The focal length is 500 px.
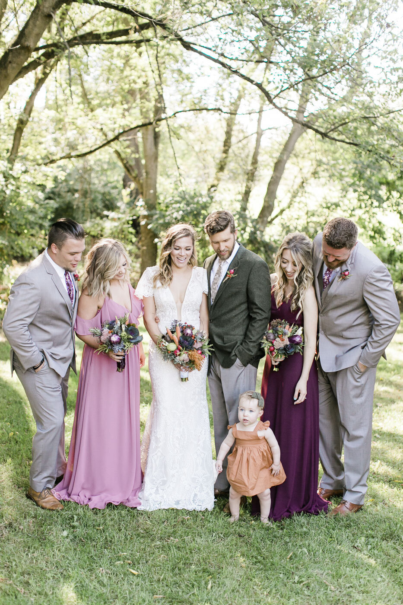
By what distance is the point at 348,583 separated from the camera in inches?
137

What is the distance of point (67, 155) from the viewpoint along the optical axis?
10945 mm

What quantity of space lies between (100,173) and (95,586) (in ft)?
52.2

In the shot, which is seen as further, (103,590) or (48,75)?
(48,75)

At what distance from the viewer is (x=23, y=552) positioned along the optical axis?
3.65m

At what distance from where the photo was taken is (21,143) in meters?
11.8

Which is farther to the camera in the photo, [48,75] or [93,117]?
[93,117]

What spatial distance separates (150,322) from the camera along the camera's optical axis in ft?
14.9

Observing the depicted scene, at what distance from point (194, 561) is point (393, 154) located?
5.70m

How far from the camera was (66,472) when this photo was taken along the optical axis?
4602 mm

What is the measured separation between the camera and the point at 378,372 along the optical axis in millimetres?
9195

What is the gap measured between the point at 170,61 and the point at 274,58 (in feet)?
13.8

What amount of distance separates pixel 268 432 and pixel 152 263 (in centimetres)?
892

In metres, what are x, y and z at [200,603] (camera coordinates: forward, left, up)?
(3.23, 0.01, -1.94)

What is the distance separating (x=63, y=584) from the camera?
335 cm

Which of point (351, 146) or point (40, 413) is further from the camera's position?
point (351, 146)

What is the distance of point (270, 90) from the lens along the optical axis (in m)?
7.01

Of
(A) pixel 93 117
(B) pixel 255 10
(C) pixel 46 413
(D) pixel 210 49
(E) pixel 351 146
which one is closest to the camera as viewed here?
(C) pixel 46 413

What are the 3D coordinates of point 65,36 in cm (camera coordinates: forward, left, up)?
(796, 216, 423)

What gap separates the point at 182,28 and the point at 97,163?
11.7m

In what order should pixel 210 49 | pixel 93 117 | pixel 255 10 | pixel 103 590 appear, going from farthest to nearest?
1. pixel 93 117
2. pixel 210 49
3. pixel 255 10
4. pixel 103 590

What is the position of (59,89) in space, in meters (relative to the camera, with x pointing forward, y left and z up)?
(12.02, 3.40, 5.11)

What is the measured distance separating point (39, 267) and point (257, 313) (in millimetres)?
1887
